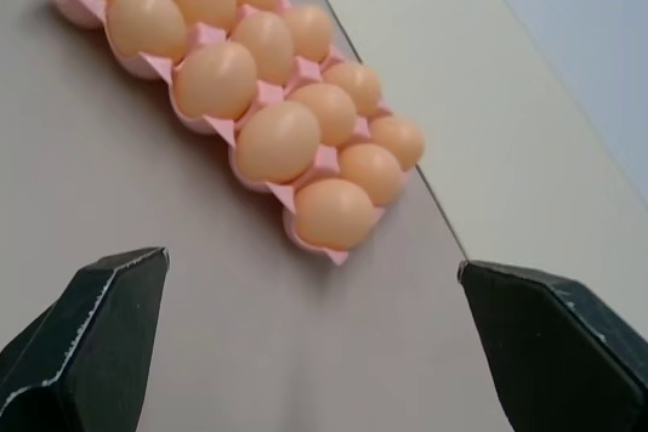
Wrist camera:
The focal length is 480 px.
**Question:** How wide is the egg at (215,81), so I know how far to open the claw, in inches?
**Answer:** Approx. 1.7 in.

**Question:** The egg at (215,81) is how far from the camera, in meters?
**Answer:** Approx. 0.237 m.

